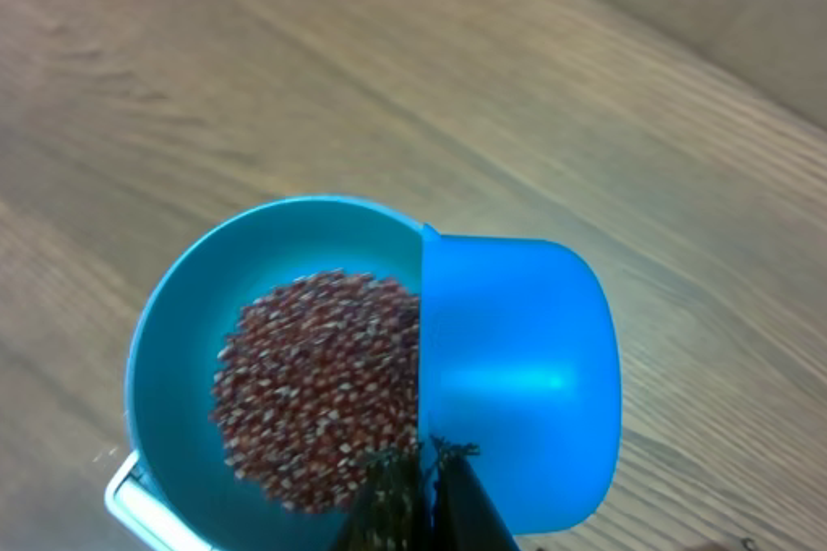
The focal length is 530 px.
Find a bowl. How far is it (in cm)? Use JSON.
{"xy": [166, 352], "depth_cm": 25.4}
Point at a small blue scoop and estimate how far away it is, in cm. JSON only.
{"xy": [514, 384], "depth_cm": 10.5}
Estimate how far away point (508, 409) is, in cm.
10.4
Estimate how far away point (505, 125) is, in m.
0.371
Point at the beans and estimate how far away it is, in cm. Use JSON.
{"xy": [312, 384], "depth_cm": 27.7}
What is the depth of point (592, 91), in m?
0.377
